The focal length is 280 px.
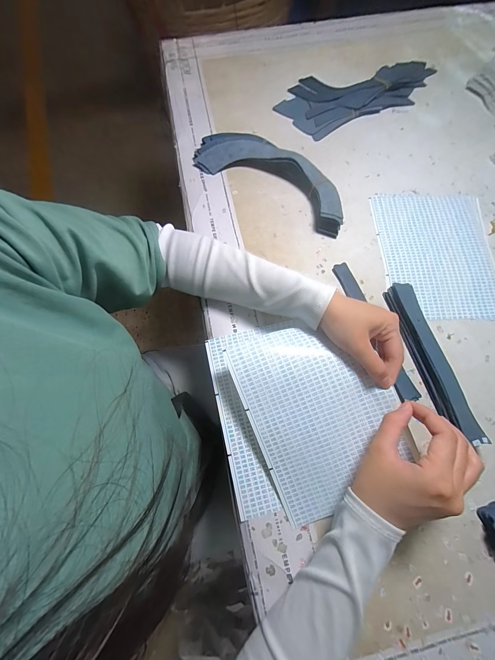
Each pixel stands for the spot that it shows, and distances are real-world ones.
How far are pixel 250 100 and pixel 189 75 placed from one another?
12.0cm

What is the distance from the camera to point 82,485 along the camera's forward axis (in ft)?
0.56

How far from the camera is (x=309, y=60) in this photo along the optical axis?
517mm

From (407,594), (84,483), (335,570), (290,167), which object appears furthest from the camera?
(290,167)

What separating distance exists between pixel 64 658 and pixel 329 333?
0.28 m

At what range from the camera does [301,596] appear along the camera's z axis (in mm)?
237

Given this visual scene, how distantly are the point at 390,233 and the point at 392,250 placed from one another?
28 mm

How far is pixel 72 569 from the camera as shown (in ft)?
0.50

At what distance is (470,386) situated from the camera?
1.124 ft

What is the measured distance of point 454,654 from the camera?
0.26 m

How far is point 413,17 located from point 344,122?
0.33m

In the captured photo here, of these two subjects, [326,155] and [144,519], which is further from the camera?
[326,155]

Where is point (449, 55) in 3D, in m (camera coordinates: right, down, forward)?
(0.384, -0.521, 0.530)

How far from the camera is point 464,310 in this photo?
0.37m

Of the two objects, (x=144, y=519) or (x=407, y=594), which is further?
(x=407, y=594)

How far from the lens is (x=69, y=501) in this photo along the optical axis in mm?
162

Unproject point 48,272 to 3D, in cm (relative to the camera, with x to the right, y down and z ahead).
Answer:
(-14.4, -4.1, 20.2)

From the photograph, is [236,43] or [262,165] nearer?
[262,165]

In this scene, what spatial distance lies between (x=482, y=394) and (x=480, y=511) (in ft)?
0.42

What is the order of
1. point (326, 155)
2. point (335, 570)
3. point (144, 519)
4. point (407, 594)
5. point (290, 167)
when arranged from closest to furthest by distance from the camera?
point (144, 519) → point (335, 570) → point (407, 594) → point (290, 167) → point (326, 155)

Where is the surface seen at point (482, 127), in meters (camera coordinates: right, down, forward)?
(0.413, -0.357, 0.491)

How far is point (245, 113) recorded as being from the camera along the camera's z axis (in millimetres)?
482

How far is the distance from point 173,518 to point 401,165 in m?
0.57
